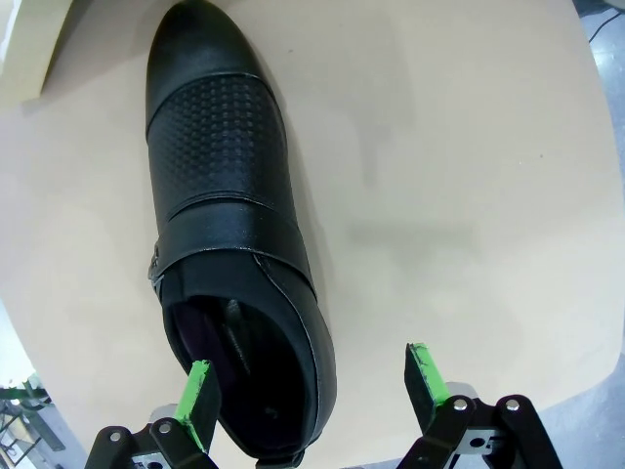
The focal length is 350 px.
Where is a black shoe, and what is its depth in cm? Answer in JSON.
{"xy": [230, 273], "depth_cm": 13.2}
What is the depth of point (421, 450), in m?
0.074
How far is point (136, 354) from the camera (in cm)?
26.6
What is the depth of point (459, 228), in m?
0.218
